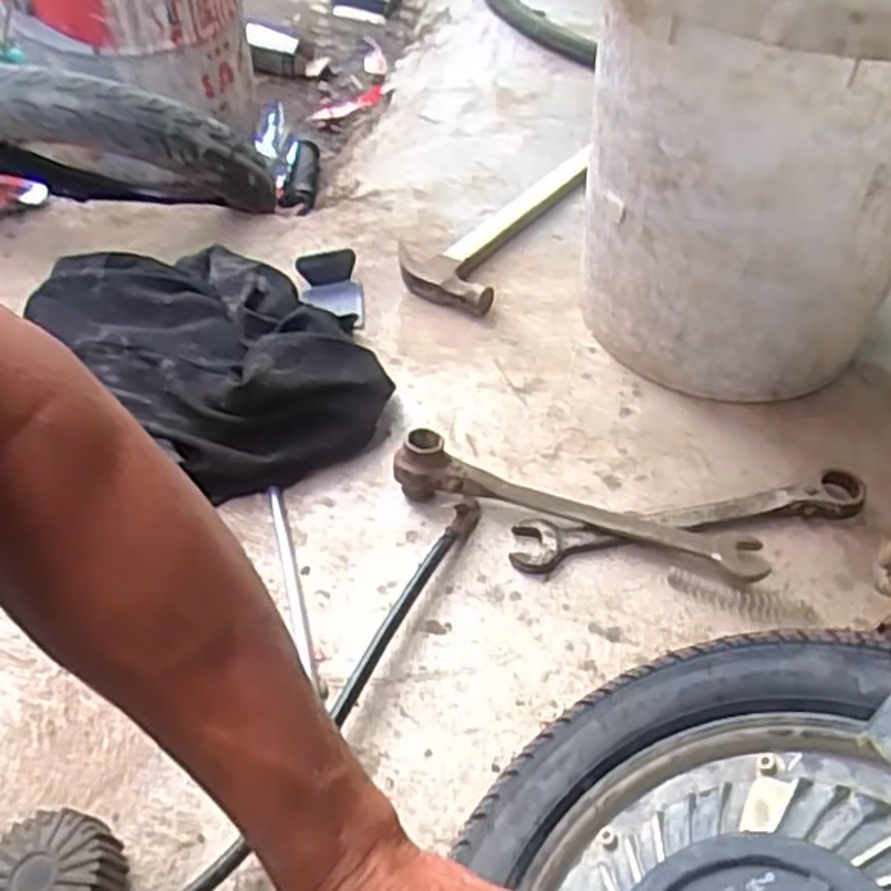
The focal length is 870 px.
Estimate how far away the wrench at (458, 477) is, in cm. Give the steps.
Edges: (393, 455), (760, 578)
Actual size parallel to the image plane ≈ 28.3 cm
Size in the image = √((760 − 393)² + (578 − 455)²) = 387 px
Distance = focal length × actual size / size in the image = 870 × 28.3 / 387 = 63.6 cm
